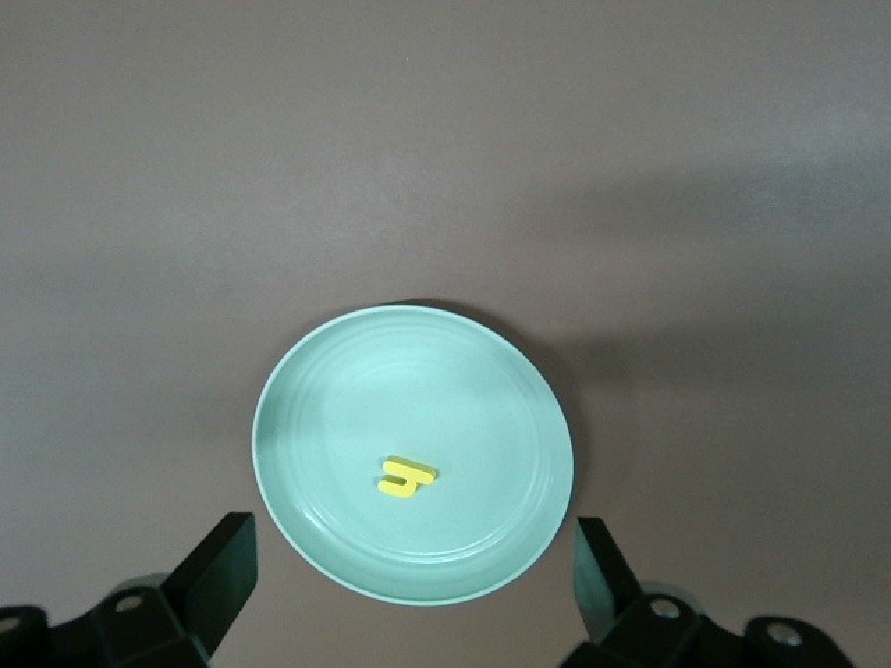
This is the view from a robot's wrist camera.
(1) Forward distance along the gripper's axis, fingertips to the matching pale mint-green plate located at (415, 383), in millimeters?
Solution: roughly 178 millimeters
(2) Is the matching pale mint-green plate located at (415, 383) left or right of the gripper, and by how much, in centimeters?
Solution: 1.1 centimeters to the left
